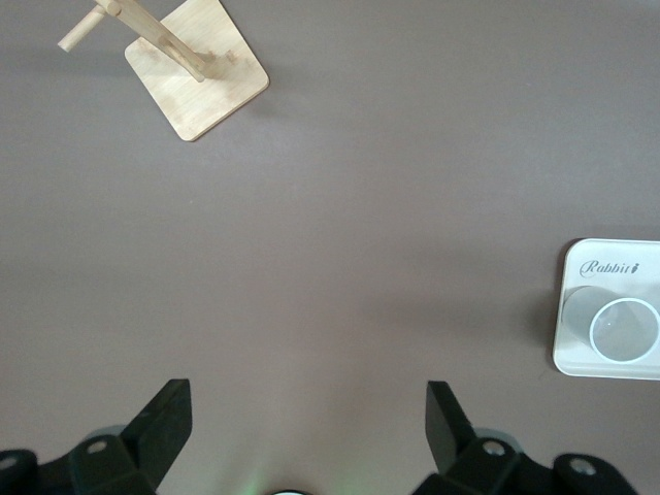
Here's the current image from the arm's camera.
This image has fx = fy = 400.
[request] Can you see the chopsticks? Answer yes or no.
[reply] No
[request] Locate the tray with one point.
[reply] (609, 269)
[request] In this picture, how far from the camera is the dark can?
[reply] No dark can in view, so I can't say.
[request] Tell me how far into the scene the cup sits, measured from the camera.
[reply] 23.6 in
